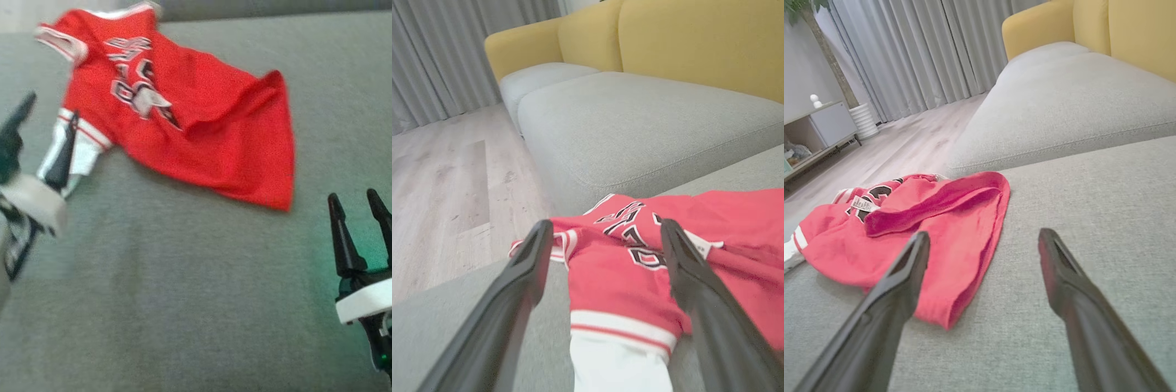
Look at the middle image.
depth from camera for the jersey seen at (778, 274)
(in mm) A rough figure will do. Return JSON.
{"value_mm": 171}
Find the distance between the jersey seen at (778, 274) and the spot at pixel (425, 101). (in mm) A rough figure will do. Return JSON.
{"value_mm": 3550}
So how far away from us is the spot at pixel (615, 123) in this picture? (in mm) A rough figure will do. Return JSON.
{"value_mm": 644}
